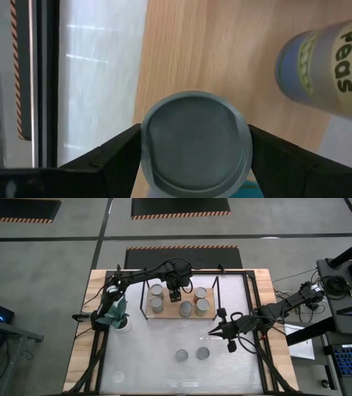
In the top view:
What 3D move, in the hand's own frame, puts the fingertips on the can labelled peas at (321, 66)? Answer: 7.8 centimetres right, 3.8 centimetres up, 1.2 centimetres forward
